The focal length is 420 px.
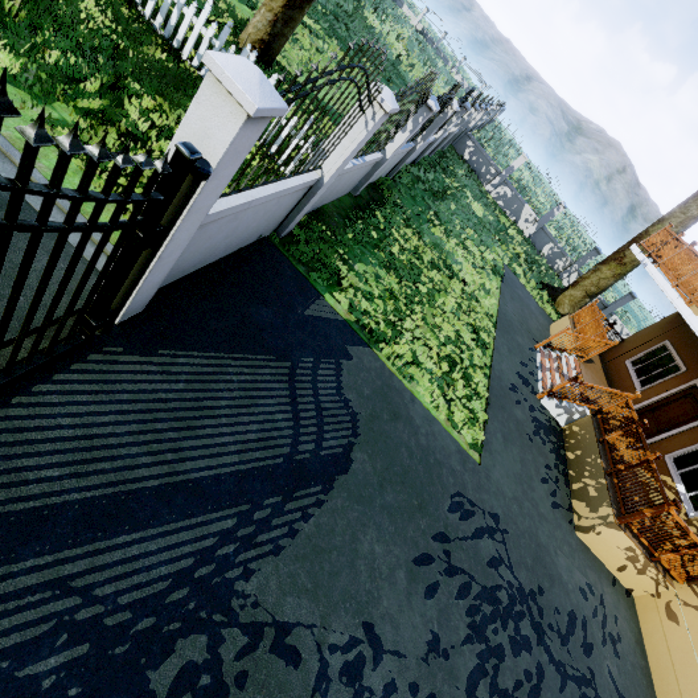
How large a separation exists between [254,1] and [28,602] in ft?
46.8

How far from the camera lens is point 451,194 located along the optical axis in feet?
54.6

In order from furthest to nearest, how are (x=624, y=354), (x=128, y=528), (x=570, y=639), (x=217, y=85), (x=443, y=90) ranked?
1. (x=443, y=90)
2. (x=624, y=354)
3. (x=570, y=639)
4. (x=128, y=528)
5. (x=217, y=85)

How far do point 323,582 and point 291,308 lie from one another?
11.5ft

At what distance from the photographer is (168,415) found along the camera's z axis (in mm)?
3916

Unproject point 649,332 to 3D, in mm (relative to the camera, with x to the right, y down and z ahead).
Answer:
(10783, -577, 15010)

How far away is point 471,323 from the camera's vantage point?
34.5ft

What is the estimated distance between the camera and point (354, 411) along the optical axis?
5.74 m

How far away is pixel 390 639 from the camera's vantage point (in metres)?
4.20

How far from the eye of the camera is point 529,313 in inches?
604

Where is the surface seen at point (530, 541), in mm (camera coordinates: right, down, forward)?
(3072, 3247, 7015)

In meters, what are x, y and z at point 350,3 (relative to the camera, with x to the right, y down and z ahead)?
(0.14, -18.15, 22.67)

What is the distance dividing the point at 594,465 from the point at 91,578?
9771 millimetres

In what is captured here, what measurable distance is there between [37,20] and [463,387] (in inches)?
330

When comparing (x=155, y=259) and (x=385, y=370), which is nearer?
(x=155, y=259)

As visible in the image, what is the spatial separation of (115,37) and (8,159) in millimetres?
3396

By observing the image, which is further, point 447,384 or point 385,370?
point 447,384

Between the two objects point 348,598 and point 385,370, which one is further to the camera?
point 385,370

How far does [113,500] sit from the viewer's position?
324cm

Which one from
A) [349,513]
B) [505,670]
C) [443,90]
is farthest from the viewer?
[443,90]

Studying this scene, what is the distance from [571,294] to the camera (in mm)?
18380

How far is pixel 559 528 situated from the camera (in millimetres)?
7985

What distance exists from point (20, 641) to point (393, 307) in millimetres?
6676
